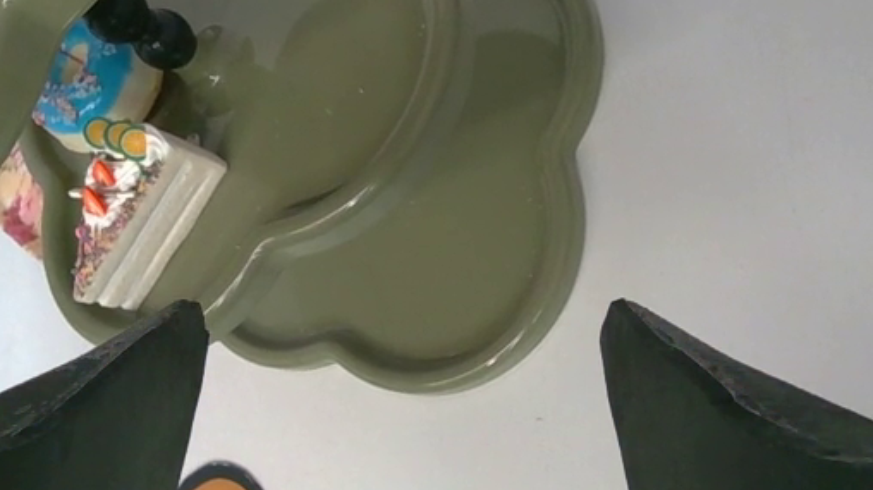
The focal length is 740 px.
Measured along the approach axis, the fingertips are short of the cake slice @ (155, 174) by 11 centimeters.
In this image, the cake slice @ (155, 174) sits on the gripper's left.
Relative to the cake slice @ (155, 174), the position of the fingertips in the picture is lower.
